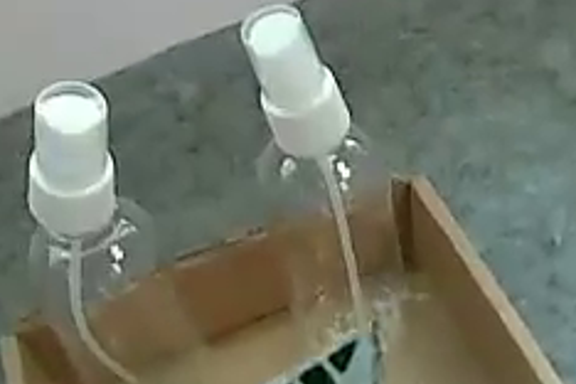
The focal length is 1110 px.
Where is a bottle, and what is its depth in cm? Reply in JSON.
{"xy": [124, 323], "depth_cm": 34.1}
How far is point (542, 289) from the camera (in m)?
0.409
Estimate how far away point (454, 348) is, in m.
0.393
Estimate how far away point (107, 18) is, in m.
0.500
